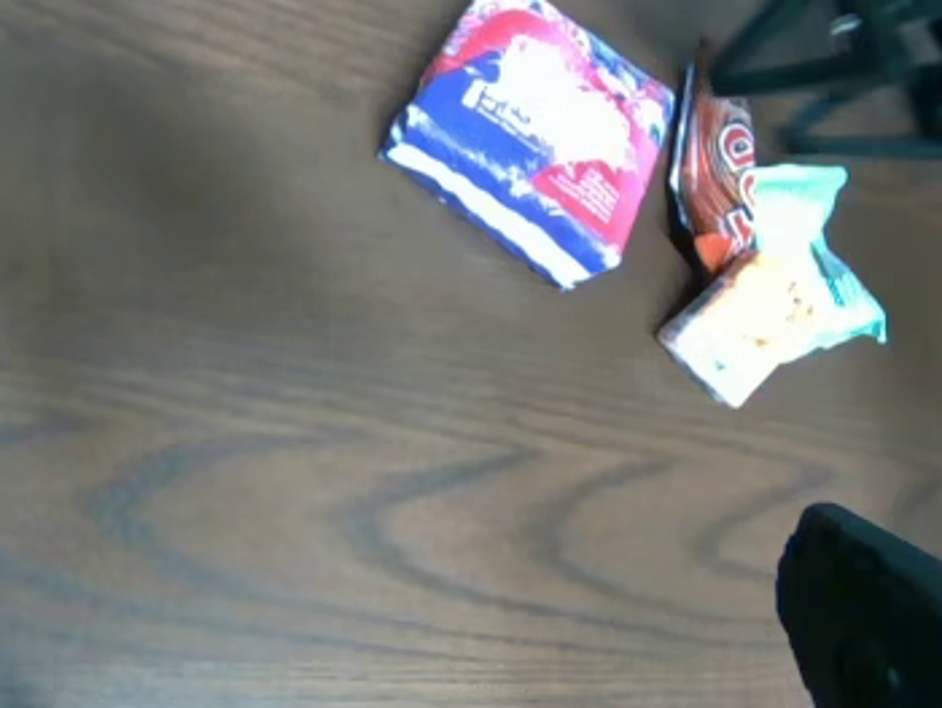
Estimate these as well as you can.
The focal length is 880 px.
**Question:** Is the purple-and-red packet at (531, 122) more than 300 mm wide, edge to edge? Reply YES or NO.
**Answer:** NO

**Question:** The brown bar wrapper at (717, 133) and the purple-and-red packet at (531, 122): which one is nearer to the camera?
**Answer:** the purple-and-red packet

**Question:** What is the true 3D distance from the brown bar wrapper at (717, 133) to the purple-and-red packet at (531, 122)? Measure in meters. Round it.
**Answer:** 0.14 m

